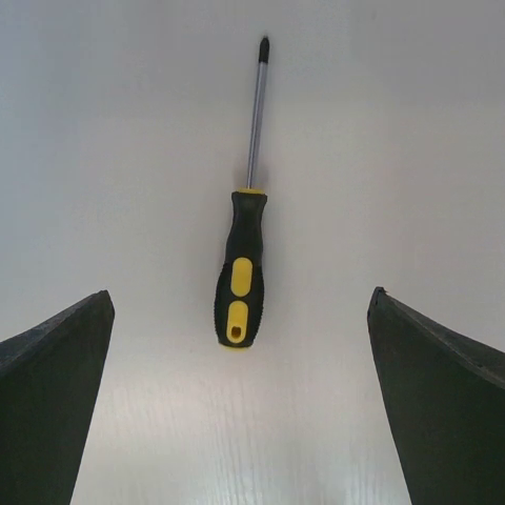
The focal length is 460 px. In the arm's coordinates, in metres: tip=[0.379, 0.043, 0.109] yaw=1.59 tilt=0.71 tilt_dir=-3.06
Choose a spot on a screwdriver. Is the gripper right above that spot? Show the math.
Screwdriver: at (241, 279)
Where the gripper would land: (247, 257)
Gap right in the picture: about -0.003 m
Gap up in the picture: about -0.010 m
Picture right, in the arm's axes = (cos(yaw), sin(yaw)) = (cos(1.59), sin(1.59)) = (-0.019, 1.000)
Picture up, in the arm's axes = (-sin(yaw), cos(yaw)) = (-1.000, -0.019)
Move = gap right * picture right + gap up * picture up = -0.003 * (-0.019, 1.000) + (-0.010) * (-1.000, -0.019) = (0.010, -0.003) m
New position = tip + move = (0.379, 0.043) + (0.010, -0.003) = (0.389, 0.040) m
Distance to move = sqrt(0.010^2 + (-0.003)^2) = 0.010 m
Lined up (within 0.02 m)? 0.010 < 0.02, so yes
